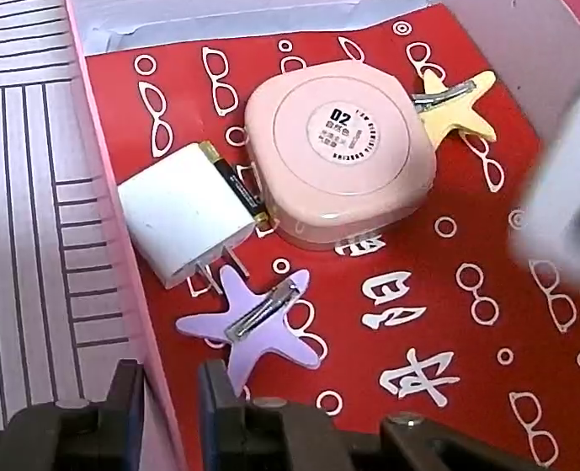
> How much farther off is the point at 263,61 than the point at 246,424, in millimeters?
198 mm.
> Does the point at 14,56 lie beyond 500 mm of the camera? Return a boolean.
False
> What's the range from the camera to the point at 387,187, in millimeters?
250 mm.
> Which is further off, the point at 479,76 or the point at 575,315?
The point at 479,76.
